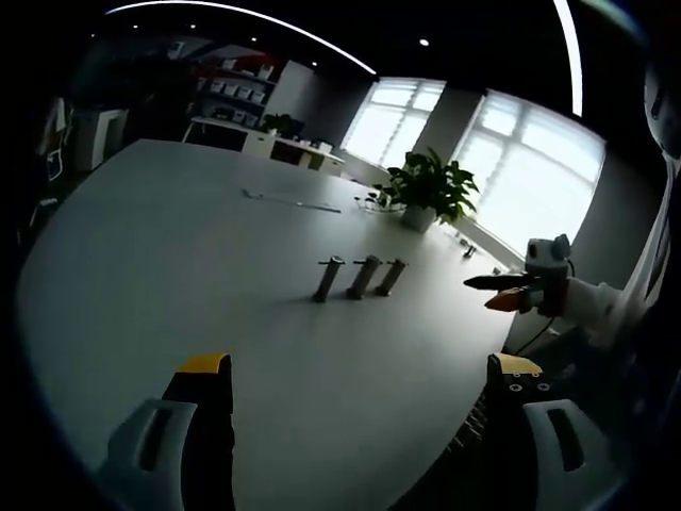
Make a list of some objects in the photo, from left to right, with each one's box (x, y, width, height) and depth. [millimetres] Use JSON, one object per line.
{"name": "white cabinet", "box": [243, 131, 33, 27], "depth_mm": 2370}
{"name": "green potted plant", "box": [263, 114, 30, 21], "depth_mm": 2685}
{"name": "metal cylinder", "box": [313, 256, 32, 46], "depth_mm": 260}
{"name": "white cabinet", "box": [319, 158, 25, 19], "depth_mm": 3225}
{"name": "window blind", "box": [342, 79, 103, 89], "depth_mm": 3189}
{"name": "metal cylinder", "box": [346, 256, 36, 44], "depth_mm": 320}
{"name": "green potted plant", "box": [367, 147, 112, 86], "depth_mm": 855}
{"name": "metal cylinder", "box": [376, 259, 30, 37], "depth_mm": 350}

